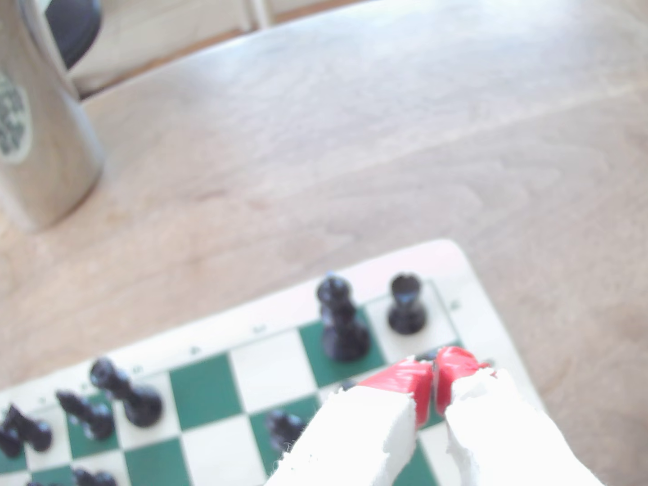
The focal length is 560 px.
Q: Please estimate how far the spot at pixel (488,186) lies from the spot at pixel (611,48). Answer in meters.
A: 0.217 m
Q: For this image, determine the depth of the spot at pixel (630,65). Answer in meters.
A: 0.387 m
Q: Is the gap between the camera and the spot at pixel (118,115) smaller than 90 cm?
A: yes
